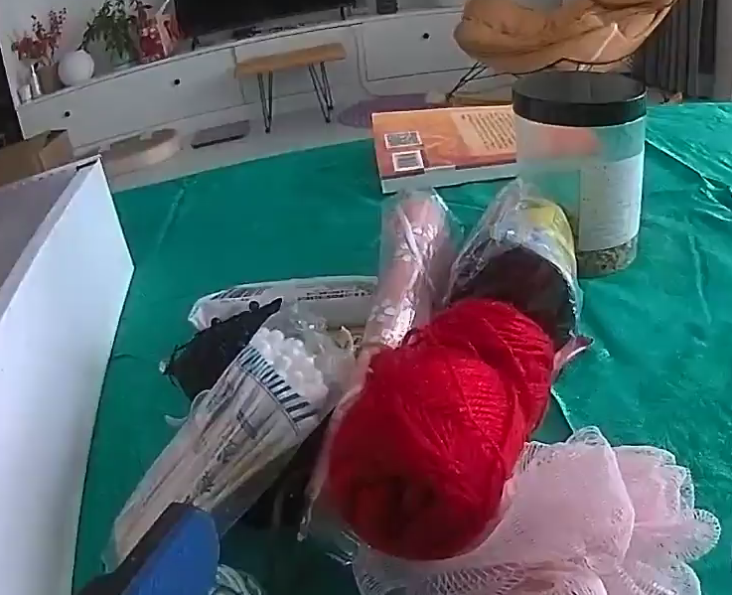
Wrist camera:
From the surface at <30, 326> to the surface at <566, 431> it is 0.262 metres.
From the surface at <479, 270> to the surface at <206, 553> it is 0.187 metres.
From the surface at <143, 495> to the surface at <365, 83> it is 2.731 metres.
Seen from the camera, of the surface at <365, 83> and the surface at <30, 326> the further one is the surface at <365, 83>.
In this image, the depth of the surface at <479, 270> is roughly 0.266 metres.
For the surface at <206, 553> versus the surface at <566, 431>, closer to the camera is the surface at <206, 553>.
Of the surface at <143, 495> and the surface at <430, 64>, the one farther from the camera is the surface at <430, 64>.
